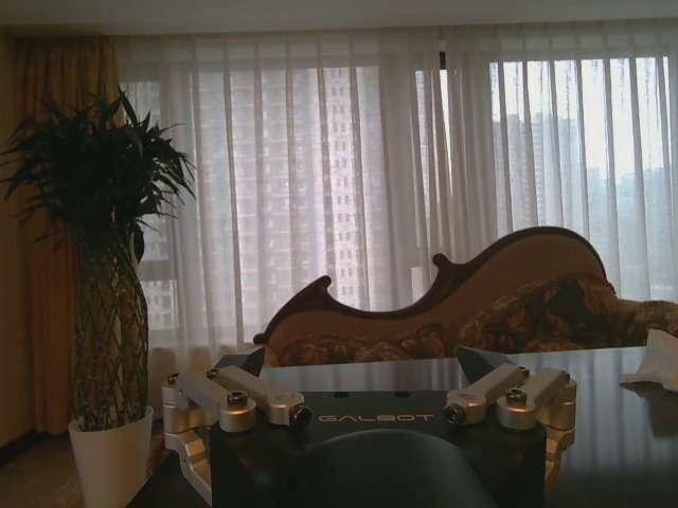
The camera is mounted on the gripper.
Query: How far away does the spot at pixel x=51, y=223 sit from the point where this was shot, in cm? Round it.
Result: Roughly 228 centimetres.
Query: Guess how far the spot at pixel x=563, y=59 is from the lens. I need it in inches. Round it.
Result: Approximately 102 inches.
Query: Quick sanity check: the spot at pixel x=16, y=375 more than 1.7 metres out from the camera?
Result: yes
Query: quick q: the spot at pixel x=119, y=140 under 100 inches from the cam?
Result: yes
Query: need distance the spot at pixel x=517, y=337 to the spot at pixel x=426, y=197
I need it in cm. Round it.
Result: I'd say 114 centimetres.
